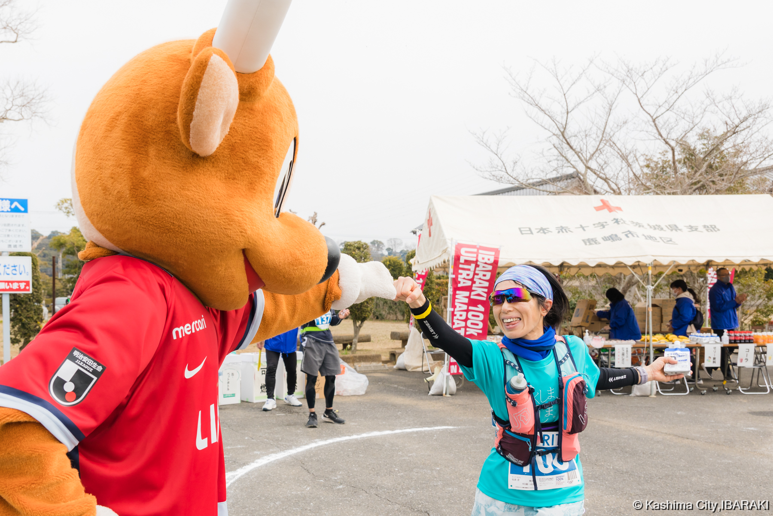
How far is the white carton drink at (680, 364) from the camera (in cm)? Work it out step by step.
Edges: (664, 366), (690, 366)
Physical size ≈ 12.5 cm
Size in pixels = 690 - 664 = 26 px
Focal length ≈ 560 px
Distance = focal length * physical size / size in pixels = 560 * 12.5 / 26 = 269.2 cm
